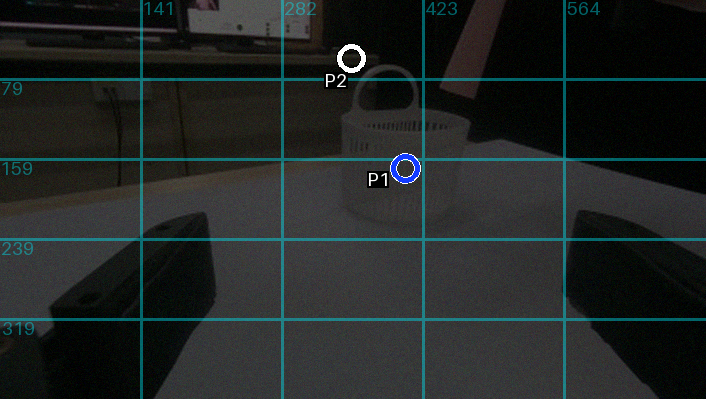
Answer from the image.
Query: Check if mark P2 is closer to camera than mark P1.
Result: Nope.
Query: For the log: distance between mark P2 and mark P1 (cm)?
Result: 135.6
